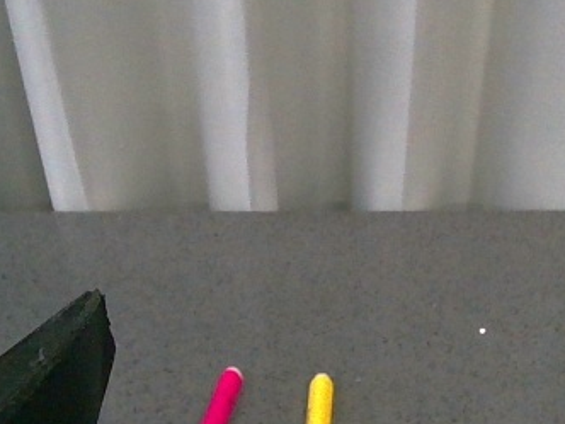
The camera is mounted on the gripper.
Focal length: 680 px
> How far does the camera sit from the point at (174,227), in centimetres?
63.9cm
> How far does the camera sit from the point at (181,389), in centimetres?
47.1cm
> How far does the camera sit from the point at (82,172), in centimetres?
63.9cm
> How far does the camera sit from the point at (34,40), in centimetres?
55.5cm
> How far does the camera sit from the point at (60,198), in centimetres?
66.2cm
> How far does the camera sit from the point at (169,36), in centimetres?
60.0cm
